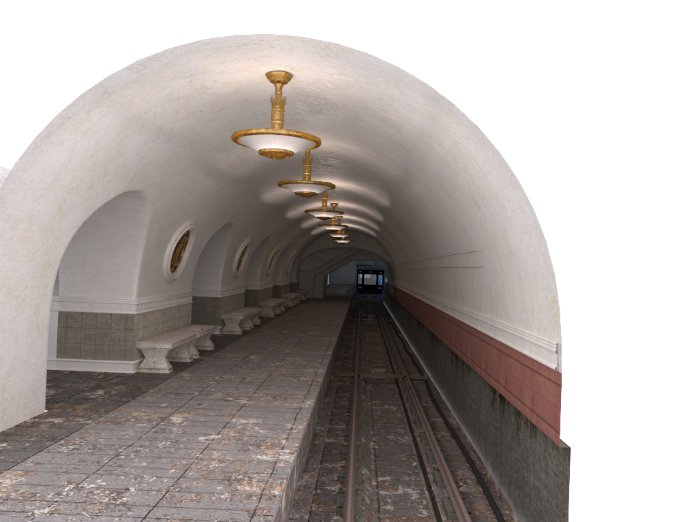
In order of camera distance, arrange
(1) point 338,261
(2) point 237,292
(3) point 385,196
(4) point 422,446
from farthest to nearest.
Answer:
(1) point 338,261
(2) point 237,292
(3) point 385,196
(4) point 422,446

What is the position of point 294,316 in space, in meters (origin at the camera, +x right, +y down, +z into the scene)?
(-1.98, 2.07, 22.52)

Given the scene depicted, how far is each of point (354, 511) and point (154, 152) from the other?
16.9 feet

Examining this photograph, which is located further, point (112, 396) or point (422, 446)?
point (422, 446)

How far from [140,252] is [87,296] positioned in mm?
1167

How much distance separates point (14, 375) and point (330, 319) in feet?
50.3

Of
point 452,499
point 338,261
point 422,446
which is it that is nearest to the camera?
point 452,499

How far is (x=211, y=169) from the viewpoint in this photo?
10253mm

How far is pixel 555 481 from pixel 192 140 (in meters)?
6.26

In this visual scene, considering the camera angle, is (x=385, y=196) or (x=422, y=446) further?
(x=385, y=196)

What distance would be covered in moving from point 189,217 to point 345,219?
15513mm

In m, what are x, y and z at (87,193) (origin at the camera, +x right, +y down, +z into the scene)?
(-3.14, -0.81, 7.28)

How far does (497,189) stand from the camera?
20.9ft

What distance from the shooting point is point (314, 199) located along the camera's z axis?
1858cm

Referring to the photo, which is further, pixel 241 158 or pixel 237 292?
pixel 237 292

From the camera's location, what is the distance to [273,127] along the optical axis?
22.1 ft

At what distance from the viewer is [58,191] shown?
6647mm

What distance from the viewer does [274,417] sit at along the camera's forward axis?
739 cm

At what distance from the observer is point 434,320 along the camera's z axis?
15.2 m

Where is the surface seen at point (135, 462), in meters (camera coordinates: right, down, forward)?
(-1.96, 1.85, 5.56)

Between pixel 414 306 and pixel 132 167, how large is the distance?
46.7 feet

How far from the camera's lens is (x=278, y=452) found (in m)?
6.00

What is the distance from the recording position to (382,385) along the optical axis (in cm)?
1569
